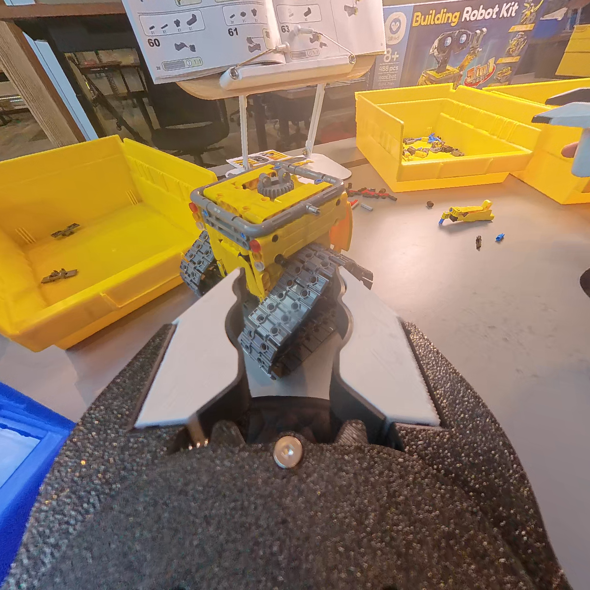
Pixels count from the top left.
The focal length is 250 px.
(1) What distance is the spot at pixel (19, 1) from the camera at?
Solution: 2095 mm
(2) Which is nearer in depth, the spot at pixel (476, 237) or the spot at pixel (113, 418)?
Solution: The spot at pixel (113, 418)
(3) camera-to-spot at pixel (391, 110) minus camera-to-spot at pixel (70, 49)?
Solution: -575 mm
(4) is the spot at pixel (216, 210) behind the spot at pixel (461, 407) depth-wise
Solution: Yes
